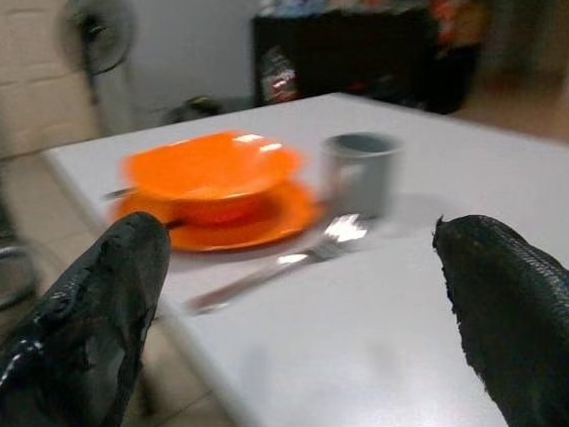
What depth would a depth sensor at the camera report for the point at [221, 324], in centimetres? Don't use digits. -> thirty-two centimetres
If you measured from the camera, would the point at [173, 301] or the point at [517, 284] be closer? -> the point at [517, 284]
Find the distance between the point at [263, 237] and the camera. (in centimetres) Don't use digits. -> forty-one centimetres
